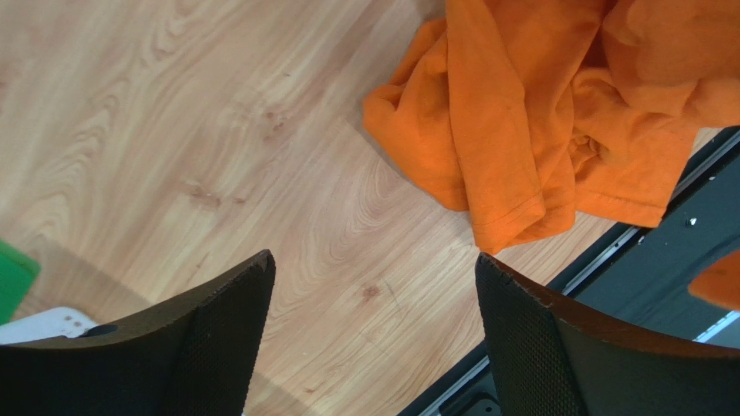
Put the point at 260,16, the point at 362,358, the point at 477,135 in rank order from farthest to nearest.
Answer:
the point at 362,358 → the point at 260,16 → the point at 477,135

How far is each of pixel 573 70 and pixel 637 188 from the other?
12.6 centimetres

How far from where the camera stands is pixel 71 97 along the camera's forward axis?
30.4 cm

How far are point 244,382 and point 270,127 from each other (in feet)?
0.75

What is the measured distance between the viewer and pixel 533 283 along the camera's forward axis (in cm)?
11.1

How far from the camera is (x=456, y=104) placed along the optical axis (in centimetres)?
25.8

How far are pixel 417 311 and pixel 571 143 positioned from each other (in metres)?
0.20

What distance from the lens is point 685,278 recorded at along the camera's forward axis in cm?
33.2

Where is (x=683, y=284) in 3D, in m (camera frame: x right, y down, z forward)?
(0.281, 0.068, 0.333)

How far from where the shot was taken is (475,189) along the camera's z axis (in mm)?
274

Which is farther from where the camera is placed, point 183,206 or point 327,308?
point 327,308

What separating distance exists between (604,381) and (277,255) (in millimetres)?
303

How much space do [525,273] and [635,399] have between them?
0.30 metres

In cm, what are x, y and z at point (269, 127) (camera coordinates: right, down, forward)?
(-8.1, -6.4, 30.7)

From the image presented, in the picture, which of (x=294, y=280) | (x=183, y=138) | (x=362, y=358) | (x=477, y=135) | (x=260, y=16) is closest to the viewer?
(x=477, y=135)

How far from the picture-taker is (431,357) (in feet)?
1.22

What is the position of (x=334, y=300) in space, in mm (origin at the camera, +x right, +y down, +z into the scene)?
(-33, 86, 354)

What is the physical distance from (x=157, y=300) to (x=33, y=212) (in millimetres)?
128

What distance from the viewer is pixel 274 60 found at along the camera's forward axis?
291mm

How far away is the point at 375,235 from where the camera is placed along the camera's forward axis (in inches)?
13.11

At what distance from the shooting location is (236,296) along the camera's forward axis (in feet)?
0.36

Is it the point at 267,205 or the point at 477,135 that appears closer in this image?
the point at 477,135

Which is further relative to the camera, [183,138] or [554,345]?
[183,138]
